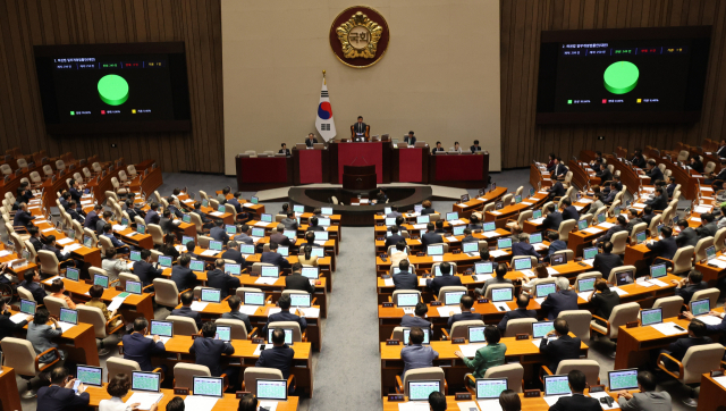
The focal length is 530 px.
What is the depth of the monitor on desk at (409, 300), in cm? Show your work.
Endpoints: (396, 299), (419, 299)
Real size ≈ 33.7 cm
Apparent size = 419 - 396 = 23 px
Distance = focal length * real size / apparent size = 530 * 33.7 / 23 = 776.6 cm
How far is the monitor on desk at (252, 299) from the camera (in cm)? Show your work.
Endpoints: (244, 298), (264, 298)
Real size ≈ 31.0 cm
Apparent size = 264 - 244 = 20 px
Distance = focal length * real size / apparent size = 530 * 31.0 / 20 = 821.5 cm
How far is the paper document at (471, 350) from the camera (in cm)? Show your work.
Endpoints: (459, 349), (486, 344)
Real size ≈ 33.8 cm
Apparent size = sqrt((486 - 459)^2 + (349 - 344)^2) = 27 px
Distance = focal length * real size / apparent size = 530 * 33.8 / 27 = 663.5 cm
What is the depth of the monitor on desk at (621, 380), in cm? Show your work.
Endpoints: (608, 380), (637, 377)
Real size ≈ 30.7 cm
Apparent size = sqrt((637 - 608)^2 + (380 - 377)^2) = 29 px
Distance = focal length * real size / apparent size = 530 * 30.7 / 29 = 561.1 cm
